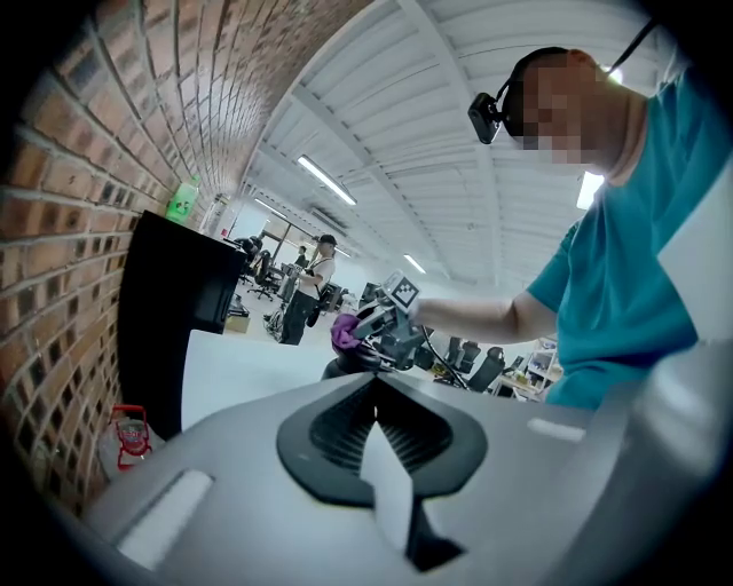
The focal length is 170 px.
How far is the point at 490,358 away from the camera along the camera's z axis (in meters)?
1.716

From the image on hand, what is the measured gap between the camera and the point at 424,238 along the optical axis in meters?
3.623

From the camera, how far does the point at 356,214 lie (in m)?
4.102

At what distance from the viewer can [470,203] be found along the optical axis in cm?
221.4

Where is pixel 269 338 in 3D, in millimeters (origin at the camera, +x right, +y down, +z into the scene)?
(-1417, 675, 2177)

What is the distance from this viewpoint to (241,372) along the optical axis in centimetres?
38.6

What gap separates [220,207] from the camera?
0.503 metres

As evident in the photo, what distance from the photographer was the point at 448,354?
352.3 centimetres

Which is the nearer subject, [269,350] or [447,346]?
[269,350]

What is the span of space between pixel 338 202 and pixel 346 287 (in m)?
2.190

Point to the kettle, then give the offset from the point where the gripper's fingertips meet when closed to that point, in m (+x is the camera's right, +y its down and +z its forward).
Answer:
(343, 365), offset (-0.068, 0.109, 0.242)

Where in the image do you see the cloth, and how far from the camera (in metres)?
[343, 332], 0.348 metres

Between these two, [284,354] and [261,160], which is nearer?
[284,354]

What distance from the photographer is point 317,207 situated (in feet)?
14.396

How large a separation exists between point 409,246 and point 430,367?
3192 millimetres

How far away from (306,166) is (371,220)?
216.2cm

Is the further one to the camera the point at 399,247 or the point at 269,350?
the point at 399,247

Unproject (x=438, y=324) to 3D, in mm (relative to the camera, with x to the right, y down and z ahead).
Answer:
(149, 76, 365)

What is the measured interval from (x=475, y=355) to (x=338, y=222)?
4897mm
